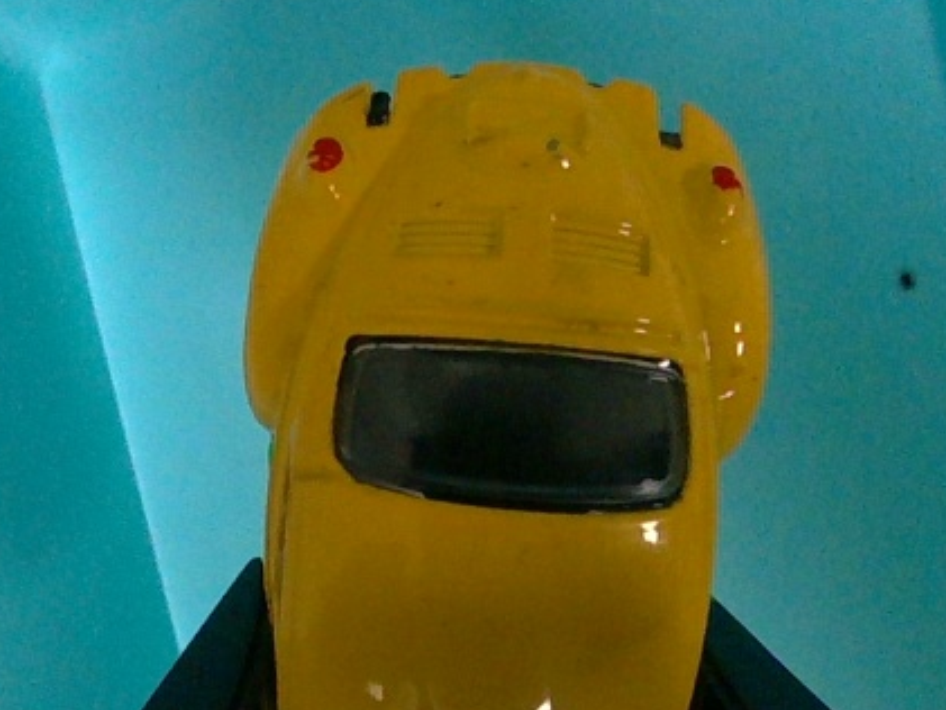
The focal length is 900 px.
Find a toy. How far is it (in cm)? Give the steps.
Position in the image: (508, 322)
Edge pixels: (273, 480), (715, 480)
Size in the image = 715 - 273 = 442 px
Real size: about 3.5 cm
Depth = focal length * real size / size in the image = 900 * 3.5 / 442 = 7.1 cm
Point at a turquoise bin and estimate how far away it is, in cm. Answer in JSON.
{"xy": [19, 59], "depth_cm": 22.3}
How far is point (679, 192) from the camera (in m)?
0.08
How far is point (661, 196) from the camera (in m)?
0.08
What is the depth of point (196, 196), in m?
0.23
